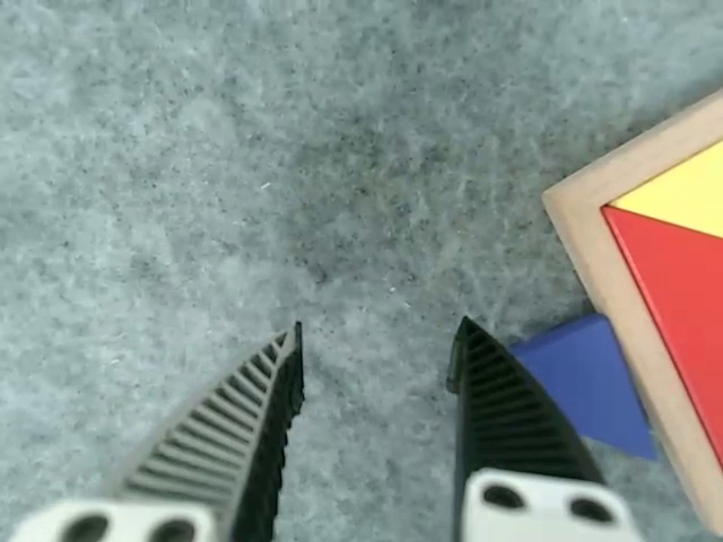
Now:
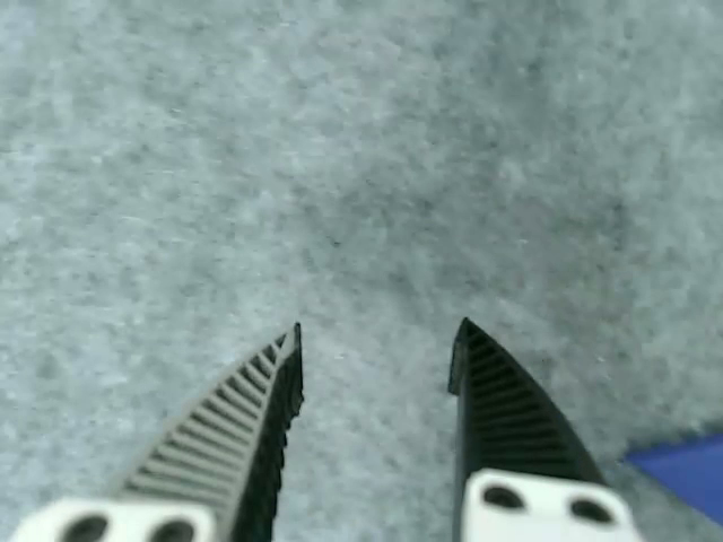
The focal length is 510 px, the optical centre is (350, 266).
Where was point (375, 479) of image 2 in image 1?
hidden
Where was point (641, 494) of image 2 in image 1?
hidden
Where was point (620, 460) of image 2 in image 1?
hidden
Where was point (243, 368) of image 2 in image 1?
on the gripper
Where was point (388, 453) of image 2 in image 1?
hidden
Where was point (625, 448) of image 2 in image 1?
hidden
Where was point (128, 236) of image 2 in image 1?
out of view
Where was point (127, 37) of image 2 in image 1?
out of view
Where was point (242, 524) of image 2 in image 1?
on the gripper
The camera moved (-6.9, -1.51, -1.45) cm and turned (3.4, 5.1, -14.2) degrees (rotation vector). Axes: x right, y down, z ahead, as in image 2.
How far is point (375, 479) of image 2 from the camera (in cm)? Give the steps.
Match in image 1: hidden, so can't triangulate
Depth ~ 17.8 cm
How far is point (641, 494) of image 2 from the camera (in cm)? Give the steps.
Match in image 1: hidden, so can't triangulate
Depth ~ 17.0 cm
